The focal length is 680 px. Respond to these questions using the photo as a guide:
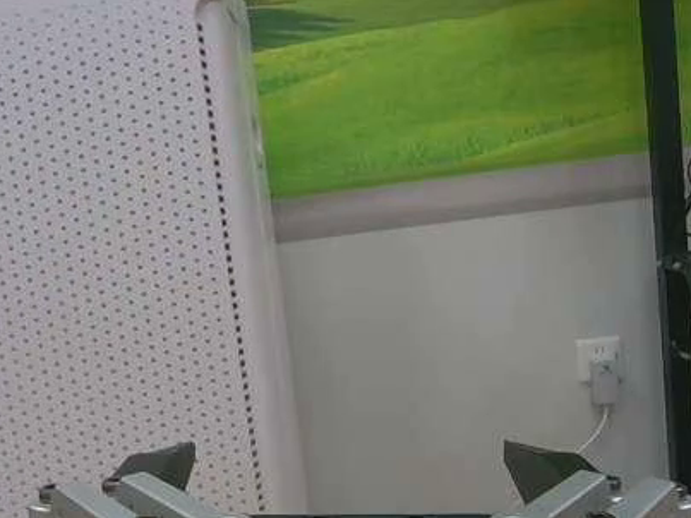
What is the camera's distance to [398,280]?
4.317 feet

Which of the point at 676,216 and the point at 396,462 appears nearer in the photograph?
the point at 676,216

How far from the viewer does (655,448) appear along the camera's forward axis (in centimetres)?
132.2

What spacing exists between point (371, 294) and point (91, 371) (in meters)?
0.638

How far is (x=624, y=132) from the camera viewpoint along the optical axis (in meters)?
1.287

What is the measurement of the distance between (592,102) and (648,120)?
0.126m

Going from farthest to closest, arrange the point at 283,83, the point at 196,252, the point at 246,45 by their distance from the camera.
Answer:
the point at 283,83 → the point at 246,45 → the point at 196,252

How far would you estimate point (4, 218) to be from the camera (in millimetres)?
783

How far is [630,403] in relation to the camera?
1.318 m

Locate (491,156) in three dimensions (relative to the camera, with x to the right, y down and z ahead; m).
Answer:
(0.272, -0.190, 1.296)

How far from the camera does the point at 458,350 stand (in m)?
1.322

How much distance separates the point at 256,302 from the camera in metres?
0.810

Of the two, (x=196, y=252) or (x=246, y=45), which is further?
(x=246, y=45)

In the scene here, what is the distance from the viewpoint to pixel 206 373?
31.13 inches

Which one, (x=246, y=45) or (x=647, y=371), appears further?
(x=647, y=371)

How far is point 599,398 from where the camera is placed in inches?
50.83

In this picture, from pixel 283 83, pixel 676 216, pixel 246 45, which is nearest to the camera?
pixel 246 45

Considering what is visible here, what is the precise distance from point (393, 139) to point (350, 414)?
54.1cm

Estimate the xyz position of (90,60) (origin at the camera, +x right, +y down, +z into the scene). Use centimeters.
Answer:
(-29.1, -22.5, 77.2)

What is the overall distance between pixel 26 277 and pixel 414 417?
806 millimetres

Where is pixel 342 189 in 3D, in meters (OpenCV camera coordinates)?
(-0.007, -0.131, 1.308)

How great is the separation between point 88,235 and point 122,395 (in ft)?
0.636

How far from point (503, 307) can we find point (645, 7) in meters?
0.566
